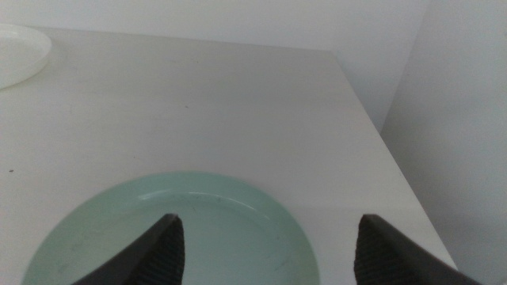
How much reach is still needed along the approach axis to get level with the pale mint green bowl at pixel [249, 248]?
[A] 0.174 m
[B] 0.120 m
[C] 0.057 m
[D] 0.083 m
B
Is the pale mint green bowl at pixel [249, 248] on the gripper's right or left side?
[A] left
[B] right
A
